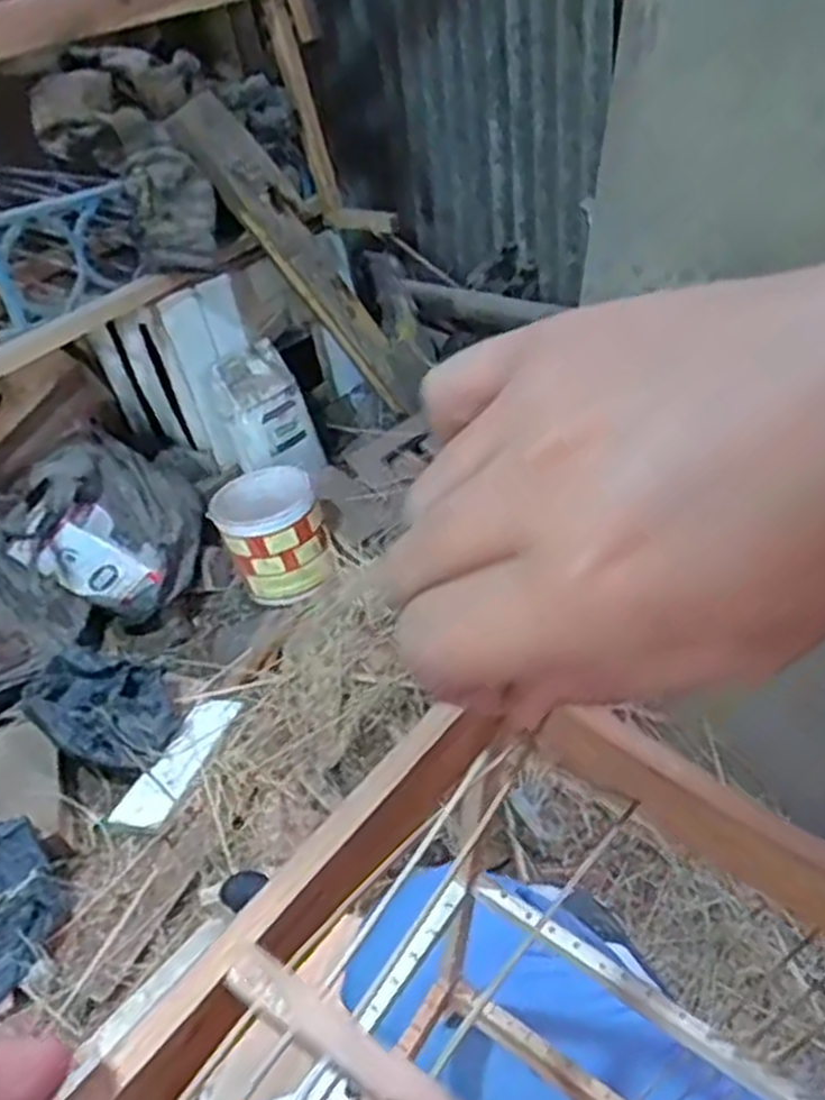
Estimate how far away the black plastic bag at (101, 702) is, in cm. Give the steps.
Endpoints: (32, 681), (175, 736)
Physical size ≈ 22.9 cm
Size in the image = √((175 − 32)² + (736 − 681)²) = 153 px
Focal length ≈ 830 px
Distance = focal length × physical size ÷ size in the image = 830 × 22.9 ÷ 153 = 124.2 cm
